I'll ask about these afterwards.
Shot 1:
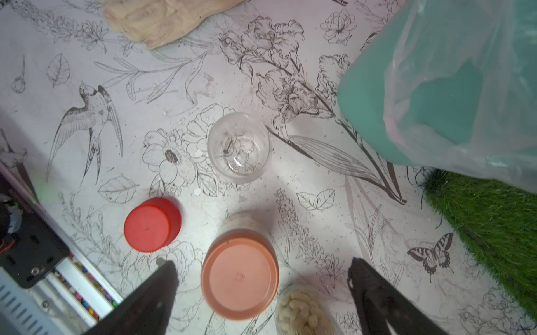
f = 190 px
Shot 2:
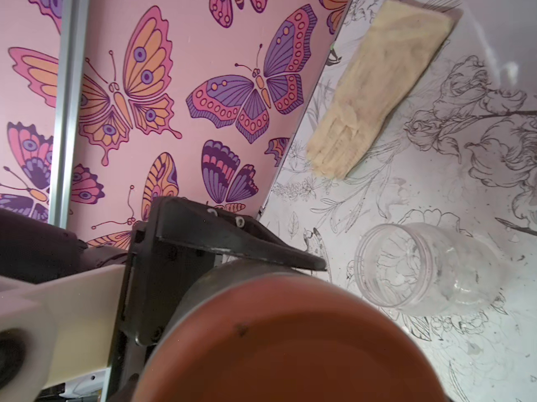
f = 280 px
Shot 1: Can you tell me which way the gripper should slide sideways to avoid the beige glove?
right
